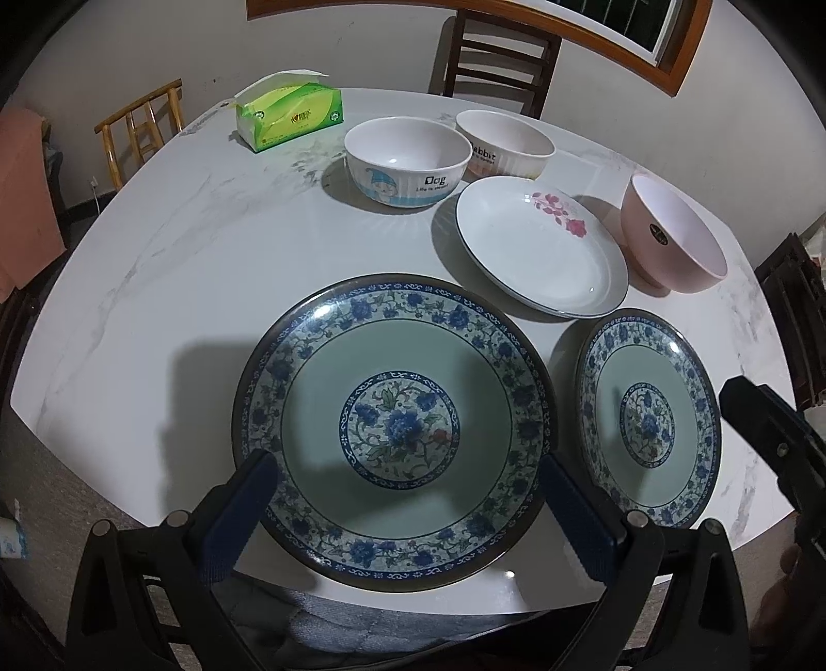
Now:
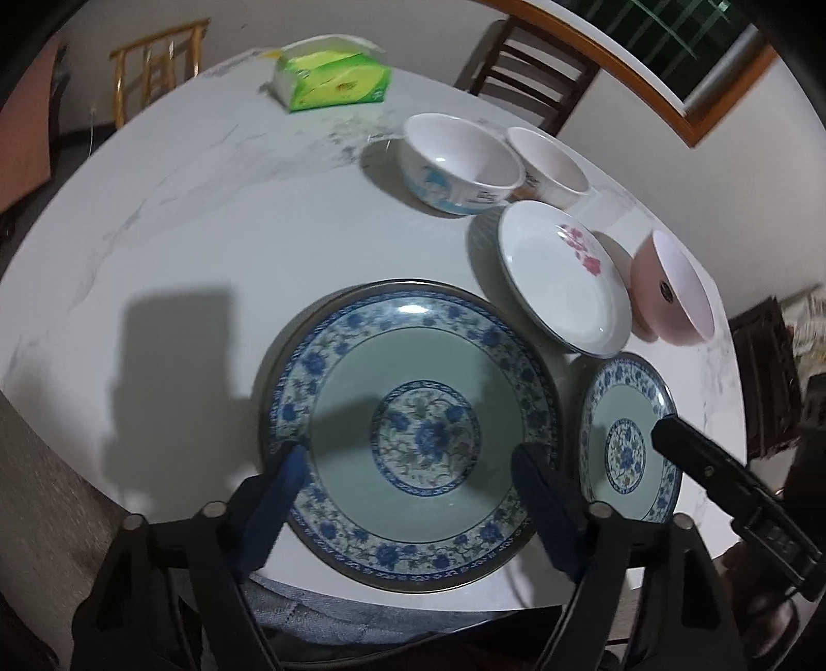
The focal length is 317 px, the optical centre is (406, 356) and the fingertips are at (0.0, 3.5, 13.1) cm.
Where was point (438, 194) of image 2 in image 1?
[387, 192]
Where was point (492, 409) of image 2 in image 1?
[469, 391]
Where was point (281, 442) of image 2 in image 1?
[253, 446]
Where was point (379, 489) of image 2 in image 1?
[352, 484]
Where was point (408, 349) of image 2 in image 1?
[372, 343]
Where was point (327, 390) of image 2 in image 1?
[294, 393]
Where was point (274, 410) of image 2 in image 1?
[245, 415]
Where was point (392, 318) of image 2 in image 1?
[352, 316]
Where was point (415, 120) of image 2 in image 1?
[356, 129]
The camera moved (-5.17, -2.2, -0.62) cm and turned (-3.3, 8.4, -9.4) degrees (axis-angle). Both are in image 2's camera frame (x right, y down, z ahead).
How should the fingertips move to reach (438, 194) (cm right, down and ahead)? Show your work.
Match in image 1: (387, 192)
Lens distortion: large, but it has little effect on this depth
With the camera's turn undone = (387, 192) rotated by (3.3, -8.4, 9.4) degrees = (369, 161)
Parallax in x = 369 − 438 = -69 px
Pixels from centre = 369 − 406 = -37 px
Depth = (focal length × move right − pixels from centre × move ahead) ÷ parallax = (317 × (-5.17) − (-37) × (-0.62)) ÷ (-69) = (-1638.89 − 22.94) ÷ (-69) = -1661.83 ÷ (-69) = 24.1 cm
Right of the camera ≈ 2.6 cm
Down from the camera ≈ -13.7 cm
From the fingertips = (right, down, depth) − fingertips = (2.6, -13.7, 24.1) − (0.0, 3.5, 13.1) = (2.6, -17.2, 11.0) cm
Between the fingers? no
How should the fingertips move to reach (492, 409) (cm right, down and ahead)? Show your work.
Match in image 1: (469, 391)
Lens distortion: small
With the camera's turn undone = (469, 391) rotated by (3.3, -8.4, 9.4) degrees = (417, 378)
Parallax in x = 417 − 492 = -75 px
Pixels from centre = 417 − 406 = 11 px
Depth = (focal length × move right − pixels from centre × move ahead) ÷ parallax = (317 × (-5.17) − 11 × (-0.62)) ÷ (-75) = (-1638.89 − (-6.82)) ÷ (-75) = -1632.07 ÷ (-75) = 21.8 cm
Right of the camera ≈ 6.1 cm
Down from the camera ≈ 3.8 cm
From the fingertips = (right, down, depth) − fingertips = (6.1, 3.8, 21.8) − (0.0, 3.5, 13.1) = (6.1, 0.3, 8.7) cm
Between the fingers? no
